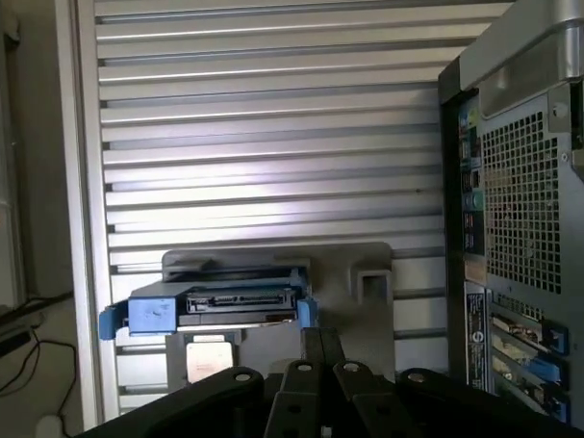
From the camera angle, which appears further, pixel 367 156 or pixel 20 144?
pixel 20 144

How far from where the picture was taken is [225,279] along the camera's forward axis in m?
0.266

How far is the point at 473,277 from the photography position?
1.061ft

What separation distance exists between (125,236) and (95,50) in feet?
0.594

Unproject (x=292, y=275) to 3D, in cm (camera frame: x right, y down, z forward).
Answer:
(0.0, 4.2, 27.7)

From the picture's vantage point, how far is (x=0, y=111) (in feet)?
3.453

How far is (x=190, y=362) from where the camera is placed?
0.343 meters

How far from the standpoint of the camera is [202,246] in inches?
14.23

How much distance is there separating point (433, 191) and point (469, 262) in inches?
2.91

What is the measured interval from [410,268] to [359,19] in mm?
240

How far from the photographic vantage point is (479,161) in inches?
12.04

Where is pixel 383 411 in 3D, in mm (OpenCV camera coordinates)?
(20, 43, 83)

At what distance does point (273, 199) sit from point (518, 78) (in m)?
0.214

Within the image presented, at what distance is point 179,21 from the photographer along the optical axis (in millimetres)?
361

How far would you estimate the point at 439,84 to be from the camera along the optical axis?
1.138ft

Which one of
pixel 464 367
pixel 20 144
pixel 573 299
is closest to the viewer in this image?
pixel 573 299

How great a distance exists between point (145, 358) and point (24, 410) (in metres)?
1.214

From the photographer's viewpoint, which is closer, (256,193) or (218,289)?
(218,289)

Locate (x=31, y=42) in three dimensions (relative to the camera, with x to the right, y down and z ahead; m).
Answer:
(-0.819, -0.553, 1.180)

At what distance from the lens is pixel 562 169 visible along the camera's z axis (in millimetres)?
212

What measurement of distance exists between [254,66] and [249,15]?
0.049 metres

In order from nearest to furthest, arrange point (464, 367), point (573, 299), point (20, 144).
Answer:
point (573, 299) → point (464, 367) → point (20, 144)

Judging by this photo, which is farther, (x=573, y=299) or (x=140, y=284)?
(x=140, y=284)
